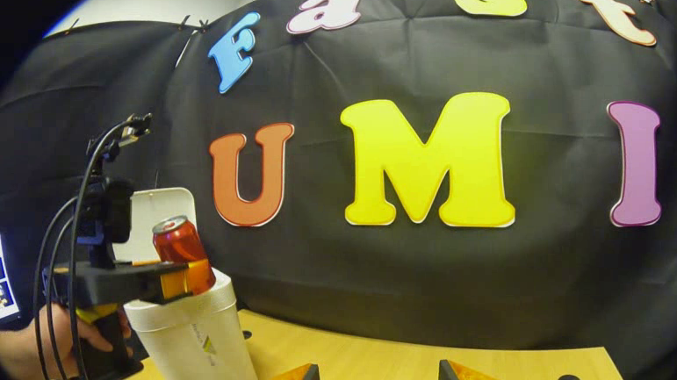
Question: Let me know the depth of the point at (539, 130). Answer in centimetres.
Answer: About 44.0 cm from the camera.

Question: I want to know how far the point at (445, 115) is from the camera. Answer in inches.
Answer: Approximately 20.8 in.

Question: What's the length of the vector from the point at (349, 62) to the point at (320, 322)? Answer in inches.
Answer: approx 30.8 in

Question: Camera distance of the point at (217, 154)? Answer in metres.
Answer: That's 0.813 m.

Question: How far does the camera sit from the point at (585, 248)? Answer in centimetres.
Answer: Its depth is about 38.9 cm.

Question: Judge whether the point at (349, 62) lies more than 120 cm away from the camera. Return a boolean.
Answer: false

